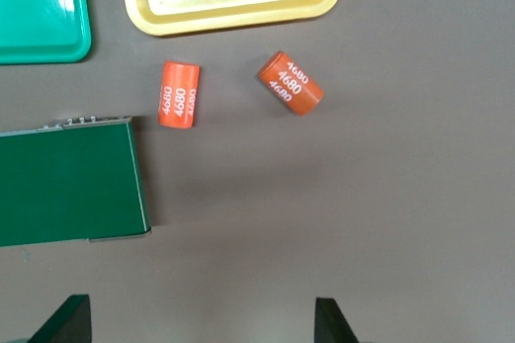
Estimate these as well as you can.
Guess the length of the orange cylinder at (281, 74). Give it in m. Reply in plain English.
Physically, the orange cylinder at (281, 74) is about 0.082m in length.

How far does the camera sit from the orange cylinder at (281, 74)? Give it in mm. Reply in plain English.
The depth of the orange cylinder at (281, 74) is 482mm.

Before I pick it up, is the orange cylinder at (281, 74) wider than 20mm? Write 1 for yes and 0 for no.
1

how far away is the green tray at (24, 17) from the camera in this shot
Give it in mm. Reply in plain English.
The z-distance from the camera to the green tray at (24, 17) is 485mm.

